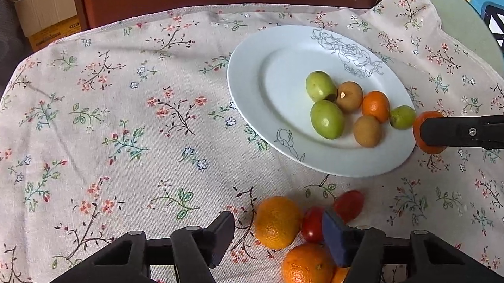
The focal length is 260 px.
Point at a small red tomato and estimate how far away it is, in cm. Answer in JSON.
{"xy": [349, 204], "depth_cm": 18.6}
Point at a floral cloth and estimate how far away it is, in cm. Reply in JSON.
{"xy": [122, 131], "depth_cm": 19.2}
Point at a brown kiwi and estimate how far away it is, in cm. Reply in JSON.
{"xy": [349, 91], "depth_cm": 23.2}
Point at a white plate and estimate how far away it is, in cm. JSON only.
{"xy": [271, 65], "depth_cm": 26.1}
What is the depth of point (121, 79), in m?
0.22
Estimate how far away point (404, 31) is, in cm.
36.5
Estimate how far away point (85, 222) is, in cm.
14.7
